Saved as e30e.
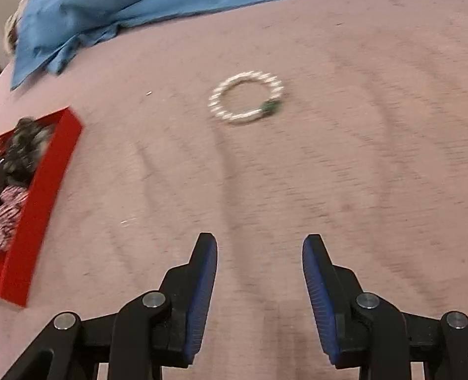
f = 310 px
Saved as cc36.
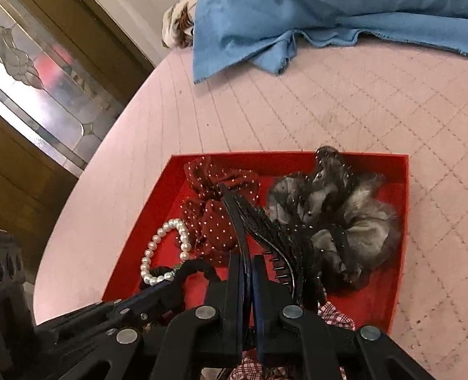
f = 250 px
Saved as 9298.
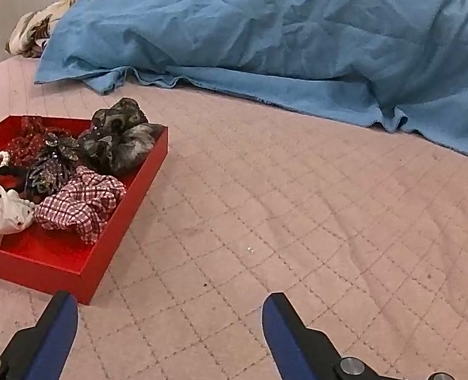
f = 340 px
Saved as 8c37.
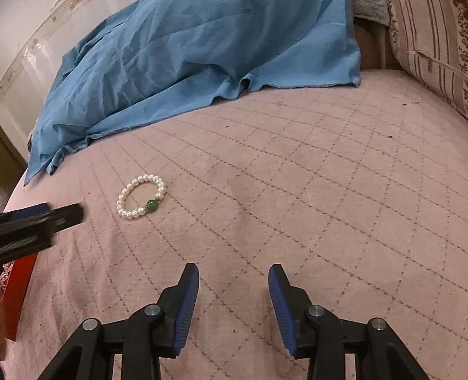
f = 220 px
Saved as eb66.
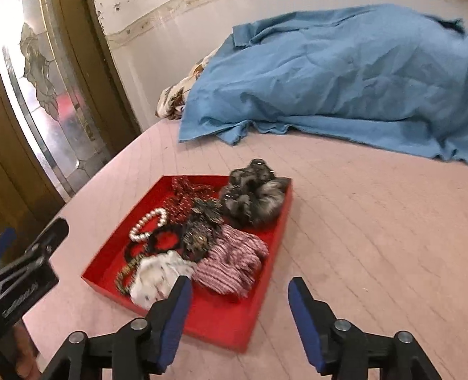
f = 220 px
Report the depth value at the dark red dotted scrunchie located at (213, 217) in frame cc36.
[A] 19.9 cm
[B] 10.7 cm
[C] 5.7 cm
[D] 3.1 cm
A

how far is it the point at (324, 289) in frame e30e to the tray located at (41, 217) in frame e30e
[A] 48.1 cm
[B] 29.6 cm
B

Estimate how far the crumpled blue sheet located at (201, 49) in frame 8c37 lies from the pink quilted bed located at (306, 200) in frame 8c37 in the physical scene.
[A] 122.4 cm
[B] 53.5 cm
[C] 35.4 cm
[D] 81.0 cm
C

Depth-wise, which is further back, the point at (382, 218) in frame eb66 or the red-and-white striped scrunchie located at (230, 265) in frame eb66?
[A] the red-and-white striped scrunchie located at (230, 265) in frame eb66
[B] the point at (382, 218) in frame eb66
B

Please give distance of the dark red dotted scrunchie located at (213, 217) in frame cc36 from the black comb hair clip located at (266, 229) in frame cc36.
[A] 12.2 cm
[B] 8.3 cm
B

